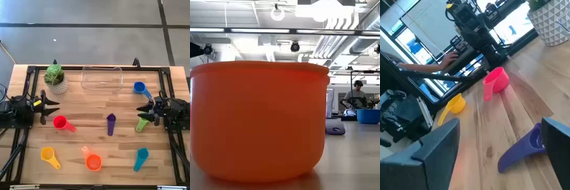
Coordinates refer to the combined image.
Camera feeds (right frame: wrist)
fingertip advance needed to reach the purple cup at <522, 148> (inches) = 6
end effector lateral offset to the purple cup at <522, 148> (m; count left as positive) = -0.05
